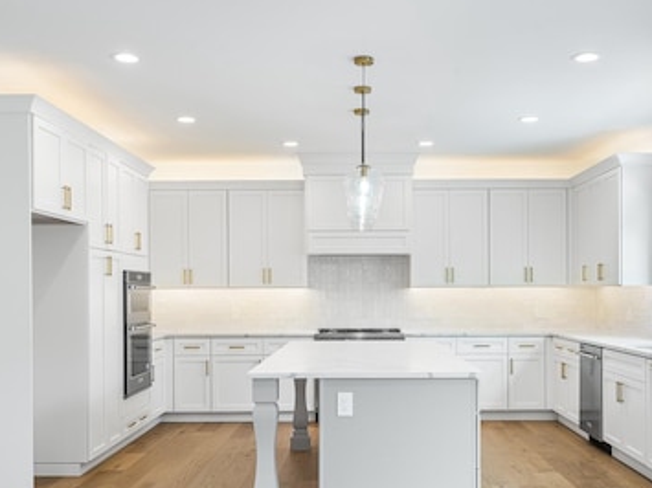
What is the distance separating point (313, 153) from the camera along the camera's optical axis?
6.46 meters

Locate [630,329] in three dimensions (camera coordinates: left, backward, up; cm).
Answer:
(-282, -582, -79)

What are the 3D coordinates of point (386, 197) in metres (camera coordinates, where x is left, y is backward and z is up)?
(-0.62, -6.60, 0.46)

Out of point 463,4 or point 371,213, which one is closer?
point 463,4

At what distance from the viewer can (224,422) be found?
6.46 meters

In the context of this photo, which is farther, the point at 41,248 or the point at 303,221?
the point at 303,221

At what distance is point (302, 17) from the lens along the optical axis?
336 centimetres

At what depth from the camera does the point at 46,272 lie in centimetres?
473

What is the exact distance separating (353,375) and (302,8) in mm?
1808

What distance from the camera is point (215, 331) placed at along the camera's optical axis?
688 cm

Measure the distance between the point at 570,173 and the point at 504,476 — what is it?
12.7 feet

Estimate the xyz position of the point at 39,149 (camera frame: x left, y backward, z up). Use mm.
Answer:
(1723, -4091, 561)

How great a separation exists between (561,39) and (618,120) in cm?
198

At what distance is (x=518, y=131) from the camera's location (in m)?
5.60

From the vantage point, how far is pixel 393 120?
5.26 m

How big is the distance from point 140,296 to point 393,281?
2.69 m

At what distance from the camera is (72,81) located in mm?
4429

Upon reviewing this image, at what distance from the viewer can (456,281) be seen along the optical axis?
6.68 meters

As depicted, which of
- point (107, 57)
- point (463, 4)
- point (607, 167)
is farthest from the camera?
point (607, 167)

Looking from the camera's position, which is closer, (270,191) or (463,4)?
(463,4)

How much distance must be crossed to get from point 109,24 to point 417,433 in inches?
104

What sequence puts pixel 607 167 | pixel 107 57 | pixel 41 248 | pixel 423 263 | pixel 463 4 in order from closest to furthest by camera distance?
pixel 463 4
pixel 107 57
pixel 41 248
pixel 607 167
pixel 423 263

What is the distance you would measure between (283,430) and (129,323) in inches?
70.6
